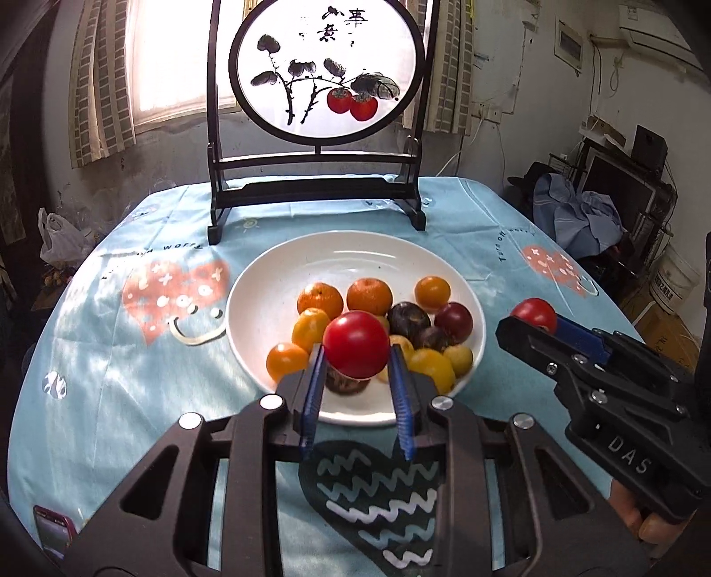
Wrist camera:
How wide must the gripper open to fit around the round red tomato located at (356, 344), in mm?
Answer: 27 mm
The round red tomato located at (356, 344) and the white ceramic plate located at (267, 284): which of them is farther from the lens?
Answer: the white ceramic plate
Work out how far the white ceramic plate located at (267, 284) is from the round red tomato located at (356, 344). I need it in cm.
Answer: 21.3 cm
